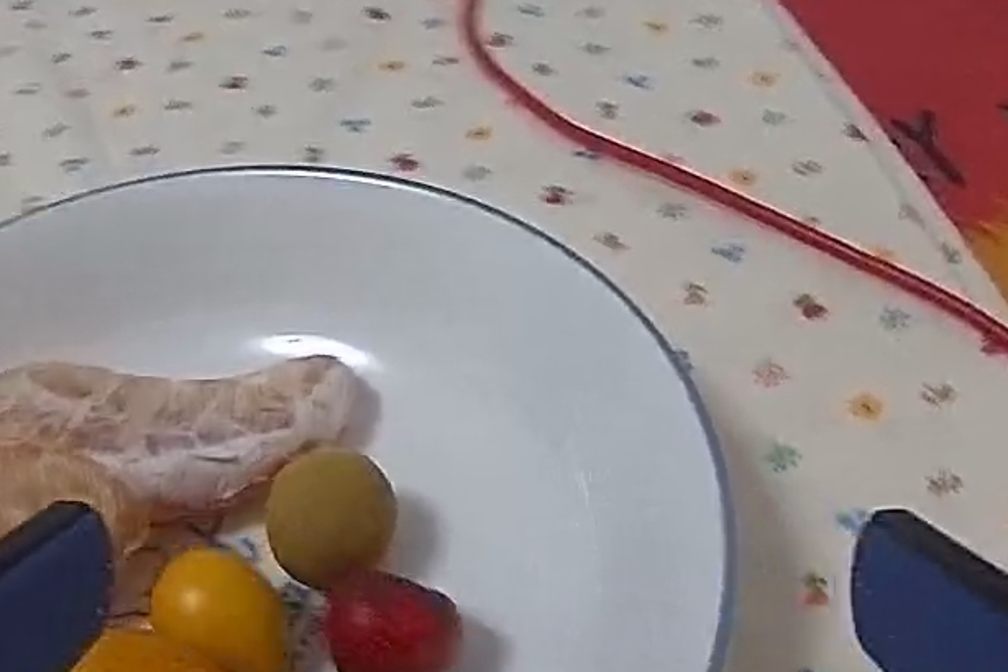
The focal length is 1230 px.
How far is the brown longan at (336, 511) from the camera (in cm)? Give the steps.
Actual size ≈ 2.6 cm
Edges: (268, 546), (390, 485)
Size in the image = √((390 - 268)² + (546 - 485)²) = 136 px
Depth = focal length · actual size / size in the image = 1230 · 2.6 / 136 = 23.5 cm
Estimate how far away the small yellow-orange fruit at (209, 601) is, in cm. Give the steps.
Actual size ≈ 2.8 cm
Edges: (162, 568), (288, 657)
Size in the image = √((288 - 162)² + (657 - 568)²) = 154 px
Depth = focal length · actual size / size in the image = 1230 · 2.8 / 154 = 22.4 cm
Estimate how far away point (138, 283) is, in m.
0.286
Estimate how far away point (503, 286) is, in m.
0.265
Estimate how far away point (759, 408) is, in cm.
27.1
